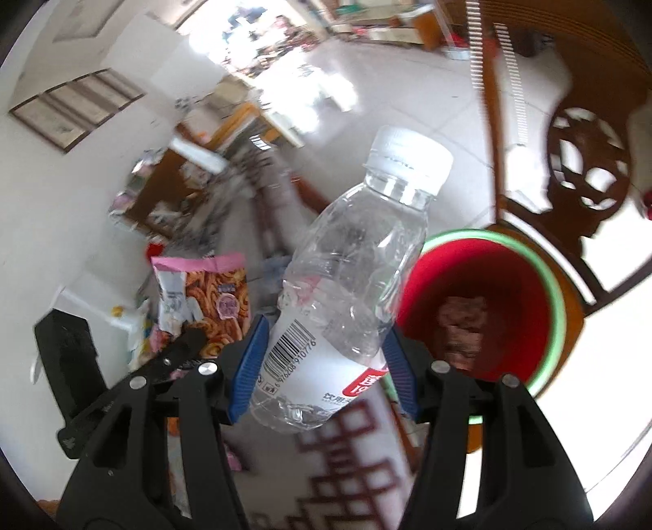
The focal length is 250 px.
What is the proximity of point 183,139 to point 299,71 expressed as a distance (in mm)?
1673

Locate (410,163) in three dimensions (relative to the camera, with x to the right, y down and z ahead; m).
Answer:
(0.029, -0.031, 0.077)

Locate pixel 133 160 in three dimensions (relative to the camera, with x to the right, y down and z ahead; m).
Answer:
(-1.436, -0.724, 1.388)

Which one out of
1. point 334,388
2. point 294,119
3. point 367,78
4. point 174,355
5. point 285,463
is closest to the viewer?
point 334,388

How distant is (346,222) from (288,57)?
539.8cm

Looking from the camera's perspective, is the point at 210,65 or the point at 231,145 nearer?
the point at 231,145

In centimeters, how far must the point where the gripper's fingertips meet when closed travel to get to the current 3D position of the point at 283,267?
23.5

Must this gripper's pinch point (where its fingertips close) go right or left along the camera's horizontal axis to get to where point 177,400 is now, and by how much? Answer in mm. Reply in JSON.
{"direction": "left", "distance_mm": 49}

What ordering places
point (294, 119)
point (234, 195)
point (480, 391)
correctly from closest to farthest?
point (480, 391)
point (234, 195)
point (294, 119)

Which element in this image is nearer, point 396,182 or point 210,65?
point 396,182

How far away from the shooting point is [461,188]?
1005 mm

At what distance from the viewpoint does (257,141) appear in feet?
2.06

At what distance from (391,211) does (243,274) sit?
0.468ft

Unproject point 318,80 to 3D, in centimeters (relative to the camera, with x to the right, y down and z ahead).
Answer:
(-3.8, -131.4, 155.6)

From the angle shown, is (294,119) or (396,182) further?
(294,119)

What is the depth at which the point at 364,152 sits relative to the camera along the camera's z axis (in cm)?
147.3

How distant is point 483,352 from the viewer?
1.212ft

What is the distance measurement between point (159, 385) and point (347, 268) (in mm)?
83

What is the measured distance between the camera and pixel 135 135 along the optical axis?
1.53 metres

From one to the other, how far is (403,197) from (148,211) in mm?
958

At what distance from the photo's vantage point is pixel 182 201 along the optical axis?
780 millimetres

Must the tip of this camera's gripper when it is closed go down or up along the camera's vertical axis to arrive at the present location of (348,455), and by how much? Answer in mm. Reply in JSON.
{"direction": "down", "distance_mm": 164}

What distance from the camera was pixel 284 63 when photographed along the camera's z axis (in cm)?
367.4

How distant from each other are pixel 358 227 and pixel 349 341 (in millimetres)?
45

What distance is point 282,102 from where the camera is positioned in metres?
1.91

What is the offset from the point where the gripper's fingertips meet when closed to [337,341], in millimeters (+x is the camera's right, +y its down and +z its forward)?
(4, -2, -32)

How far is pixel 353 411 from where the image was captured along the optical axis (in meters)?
0.22
